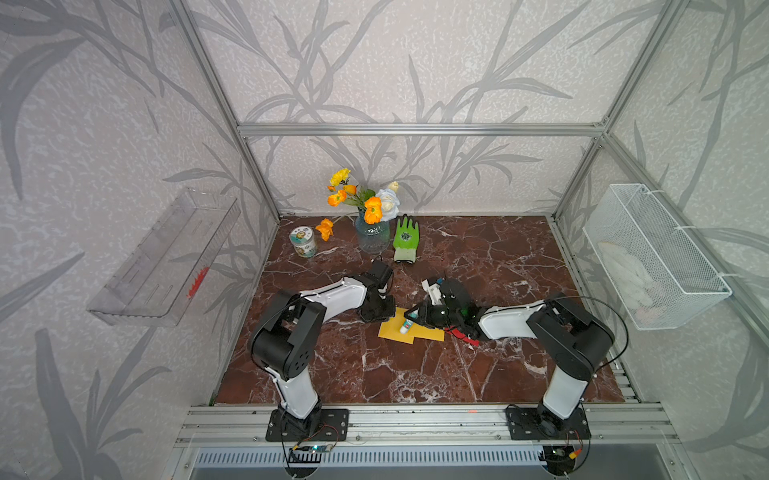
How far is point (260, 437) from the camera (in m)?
0.74
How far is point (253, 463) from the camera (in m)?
0.71
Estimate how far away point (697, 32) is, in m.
0.68
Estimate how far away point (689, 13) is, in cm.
70.2
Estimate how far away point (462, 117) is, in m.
0.96
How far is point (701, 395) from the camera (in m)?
0.68
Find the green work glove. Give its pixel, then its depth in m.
(405, 241), 1.137 m
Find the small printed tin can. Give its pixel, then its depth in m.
(304, 241), 1.050 m
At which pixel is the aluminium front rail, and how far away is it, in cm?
(619, 425), 76.5 cm
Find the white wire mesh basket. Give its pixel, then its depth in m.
(658, 285), 0.768 m
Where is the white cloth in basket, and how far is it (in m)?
(634, 284), 0.770 m
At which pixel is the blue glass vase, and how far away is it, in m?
(373, 239), 1.112 m
